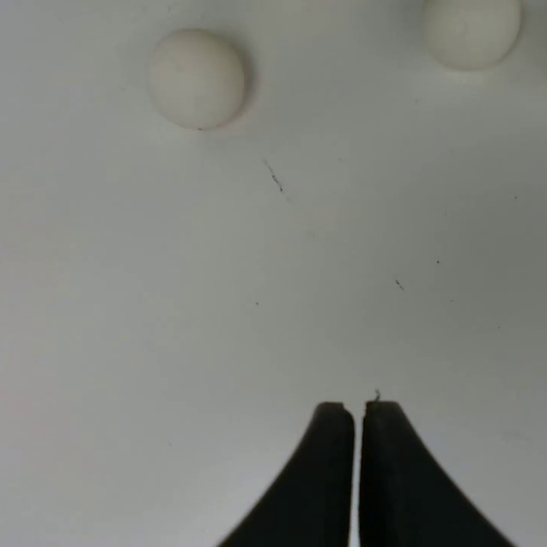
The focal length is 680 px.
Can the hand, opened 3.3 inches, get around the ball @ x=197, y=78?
yep
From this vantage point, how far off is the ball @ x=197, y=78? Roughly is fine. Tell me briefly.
From the lens, the ball @ x=197, y=78 is about 11 inches away.
